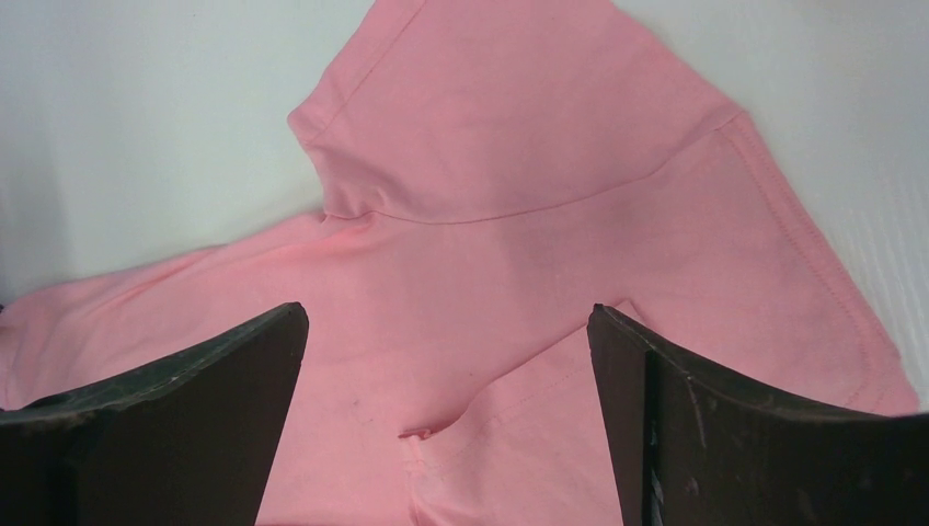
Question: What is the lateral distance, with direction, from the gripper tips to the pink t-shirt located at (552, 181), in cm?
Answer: 5.3 to the right

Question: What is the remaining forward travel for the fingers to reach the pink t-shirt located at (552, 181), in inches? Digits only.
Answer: 4.1

